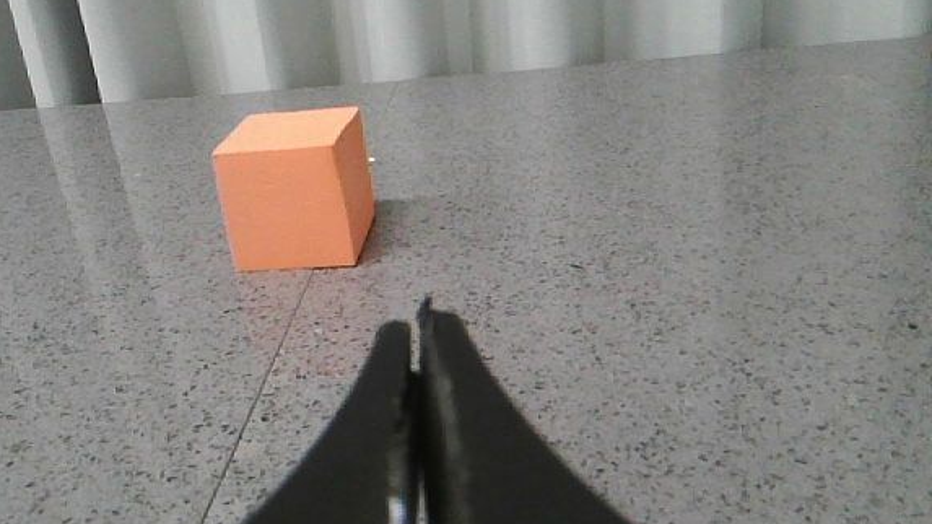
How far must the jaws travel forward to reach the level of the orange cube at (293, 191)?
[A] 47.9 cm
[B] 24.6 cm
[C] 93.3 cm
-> B
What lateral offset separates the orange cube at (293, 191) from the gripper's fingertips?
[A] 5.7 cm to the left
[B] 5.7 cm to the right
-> A
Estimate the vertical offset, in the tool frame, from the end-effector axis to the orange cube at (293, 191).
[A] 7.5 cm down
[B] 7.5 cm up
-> A
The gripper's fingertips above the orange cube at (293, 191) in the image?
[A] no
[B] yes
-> A
